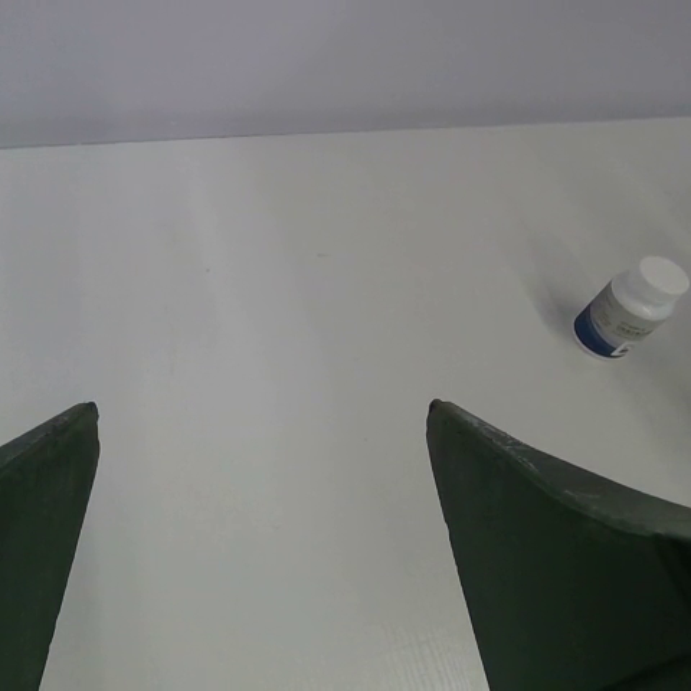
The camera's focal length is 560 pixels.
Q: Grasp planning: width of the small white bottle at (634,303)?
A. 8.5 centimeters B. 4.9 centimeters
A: B.
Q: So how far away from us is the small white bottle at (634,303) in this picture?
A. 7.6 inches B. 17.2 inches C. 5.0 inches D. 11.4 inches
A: B.
